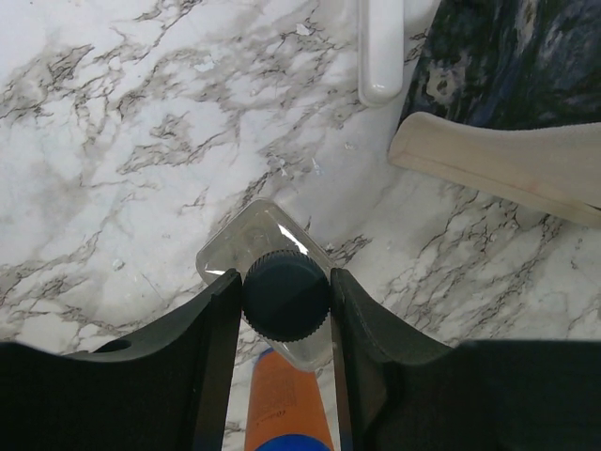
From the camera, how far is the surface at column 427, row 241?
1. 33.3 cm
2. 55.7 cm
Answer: 1. 33.3 cm
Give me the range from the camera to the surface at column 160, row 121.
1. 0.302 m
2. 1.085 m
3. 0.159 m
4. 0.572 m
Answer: 1. 0.302 m
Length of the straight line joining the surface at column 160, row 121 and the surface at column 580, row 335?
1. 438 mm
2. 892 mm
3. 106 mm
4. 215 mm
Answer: 1. 438 mm
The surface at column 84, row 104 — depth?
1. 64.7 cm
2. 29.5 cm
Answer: 2. 29.5 cm
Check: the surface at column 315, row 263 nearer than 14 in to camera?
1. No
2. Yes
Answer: 2. Yes
